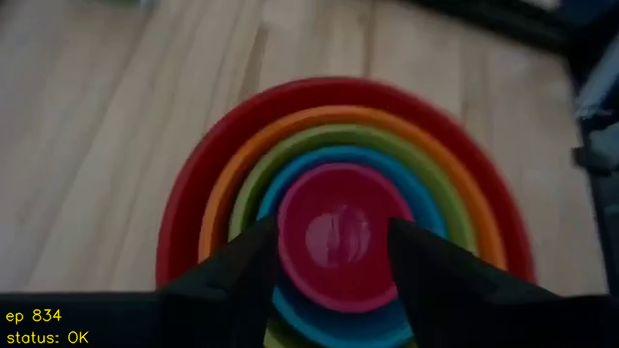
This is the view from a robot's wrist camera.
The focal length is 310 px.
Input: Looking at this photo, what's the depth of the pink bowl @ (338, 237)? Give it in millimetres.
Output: 257
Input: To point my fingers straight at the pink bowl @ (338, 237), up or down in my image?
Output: down
